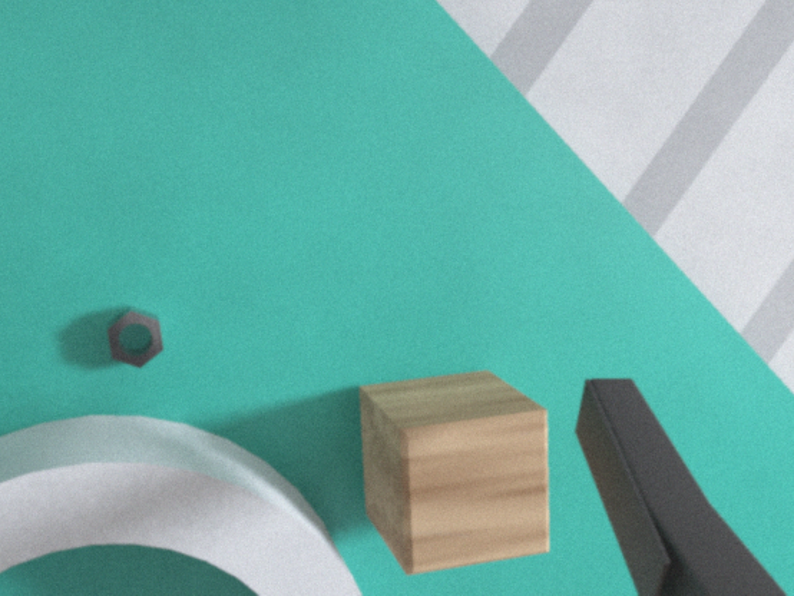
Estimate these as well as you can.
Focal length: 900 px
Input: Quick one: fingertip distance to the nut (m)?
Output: 0.031 m
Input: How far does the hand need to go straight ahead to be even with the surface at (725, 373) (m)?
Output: 0.047 m
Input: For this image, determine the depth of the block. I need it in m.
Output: 0.158 m
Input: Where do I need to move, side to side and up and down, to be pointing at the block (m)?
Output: right by 0.037 m, down by 0.019 m
